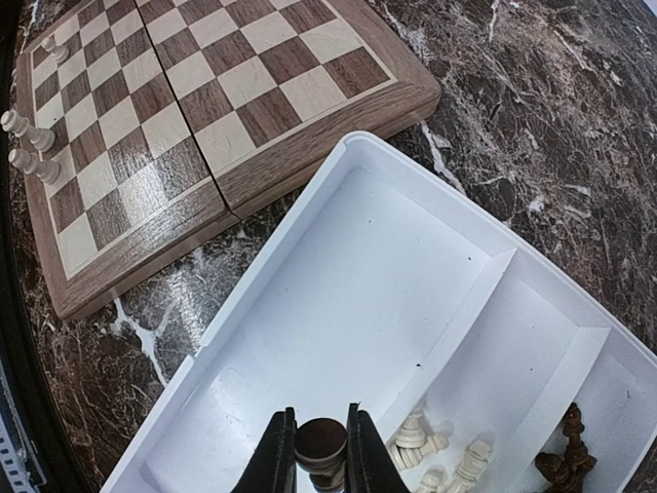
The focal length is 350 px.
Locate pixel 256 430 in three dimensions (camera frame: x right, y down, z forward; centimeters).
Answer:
(-3.7, 10.9, 18.8)

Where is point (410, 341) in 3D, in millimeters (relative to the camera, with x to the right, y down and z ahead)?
(51, 53, 189)

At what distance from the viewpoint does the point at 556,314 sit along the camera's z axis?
0.596 feet

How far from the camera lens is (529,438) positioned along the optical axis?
15.7cm

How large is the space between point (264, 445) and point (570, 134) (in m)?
0.265

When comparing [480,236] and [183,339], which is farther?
[183,339]

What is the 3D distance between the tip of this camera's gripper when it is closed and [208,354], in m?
0.103

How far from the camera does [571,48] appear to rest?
209 millimetres

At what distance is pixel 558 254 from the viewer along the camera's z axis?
0.624 ft

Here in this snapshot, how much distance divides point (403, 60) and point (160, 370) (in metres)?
0.247

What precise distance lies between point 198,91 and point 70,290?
15.2 cm

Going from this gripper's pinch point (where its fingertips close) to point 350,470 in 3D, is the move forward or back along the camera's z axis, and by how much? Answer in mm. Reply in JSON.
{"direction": "back", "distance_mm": 29}

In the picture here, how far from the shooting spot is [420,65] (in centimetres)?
19.0

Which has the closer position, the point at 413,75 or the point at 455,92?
the point at 413,75

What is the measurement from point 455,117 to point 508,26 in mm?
113

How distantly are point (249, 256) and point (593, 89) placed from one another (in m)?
0.293

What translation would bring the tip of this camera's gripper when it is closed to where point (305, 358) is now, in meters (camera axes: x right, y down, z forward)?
(-0.008, 0.011, 0.098)

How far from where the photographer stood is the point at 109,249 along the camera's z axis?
0.188 meters

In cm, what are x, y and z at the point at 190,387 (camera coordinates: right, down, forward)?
(-7.4, 8.1, 18.3)

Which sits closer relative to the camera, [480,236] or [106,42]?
[480,236]

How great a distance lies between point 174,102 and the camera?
19.8 cm

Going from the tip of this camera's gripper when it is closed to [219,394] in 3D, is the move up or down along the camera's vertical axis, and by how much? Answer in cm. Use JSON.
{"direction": "down", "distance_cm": 3.6}

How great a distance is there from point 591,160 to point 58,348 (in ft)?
1.374

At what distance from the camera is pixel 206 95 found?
0.197 metres

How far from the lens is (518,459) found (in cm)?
15.1
